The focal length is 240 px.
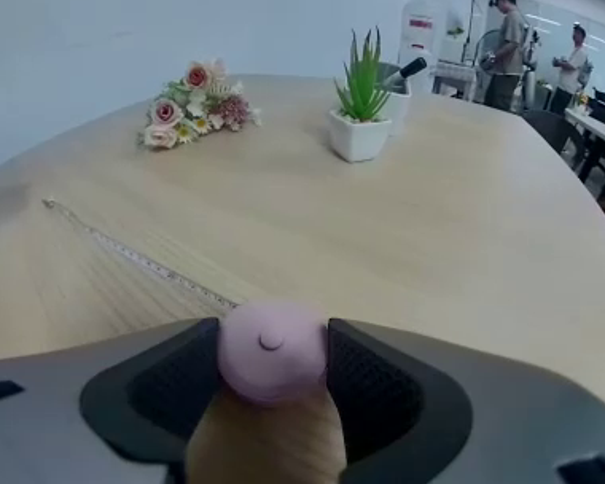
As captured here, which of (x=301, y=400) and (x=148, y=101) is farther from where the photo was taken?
(x=148, y=101)

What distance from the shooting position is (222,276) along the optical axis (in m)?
0.15

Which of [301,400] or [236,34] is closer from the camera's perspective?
[301,400]

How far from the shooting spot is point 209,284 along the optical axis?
0.462 ft

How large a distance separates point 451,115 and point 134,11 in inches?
37.51

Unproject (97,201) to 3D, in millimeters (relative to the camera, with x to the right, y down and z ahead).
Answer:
(-211, -36, 195)

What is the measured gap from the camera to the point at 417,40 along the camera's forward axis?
1616mm

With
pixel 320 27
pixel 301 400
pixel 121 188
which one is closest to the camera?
pixel 301 400

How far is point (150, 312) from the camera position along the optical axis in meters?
0.12

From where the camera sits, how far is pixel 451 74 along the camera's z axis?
6.691ft

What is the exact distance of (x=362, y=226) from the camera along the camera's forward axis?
0.18 metres

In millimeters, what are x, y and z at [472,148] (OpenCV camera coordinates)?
(251, -126, 300)

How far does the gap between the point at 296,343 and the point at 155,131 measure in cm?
29.7

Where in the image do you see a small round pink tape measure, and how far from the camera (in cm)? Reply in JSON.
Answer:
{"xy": [271, 352], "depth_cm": 10.4}

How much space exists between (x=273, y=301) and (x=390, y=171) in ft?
0.65

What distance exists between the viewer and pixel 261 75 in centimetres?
76.0

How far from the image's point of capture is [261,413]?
9.6 cm

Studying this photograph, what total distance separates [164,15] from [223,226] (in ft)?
2.92
